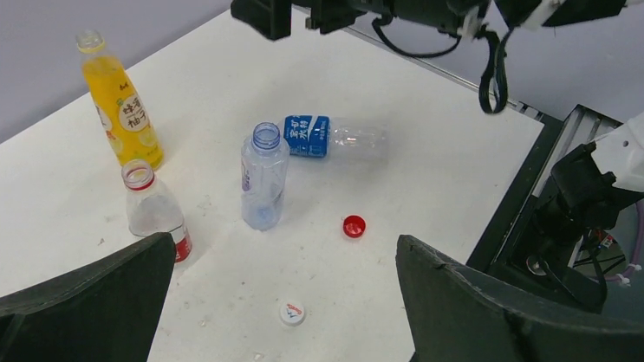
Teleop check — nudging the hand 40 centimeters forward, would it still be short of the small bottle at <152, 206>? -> no
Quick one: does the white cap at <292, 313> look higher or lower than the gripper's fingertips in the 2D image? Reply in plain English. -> The white cap at <292, 313> is lower in the 2D image.
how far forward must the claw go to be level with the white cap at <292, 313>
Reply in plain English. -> Along the tool axis, the white cap at <292, 313> sits beyond the tool tip by 10.6 centimeters.
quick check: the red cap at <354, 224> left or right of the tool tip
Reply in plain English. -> The red cap at <354, 224> is positioned to the gripper's right.
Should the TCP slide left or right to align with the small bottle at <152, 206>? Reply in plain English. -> Compared with the jaws, the small bottle at <152, 206> is off to the left.
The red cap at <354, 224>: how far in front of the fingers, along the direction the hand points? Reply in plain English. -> In the gripper's forward direction, the gap from the tips to the red cap at <354, 224> measures 23.7 centimeters.
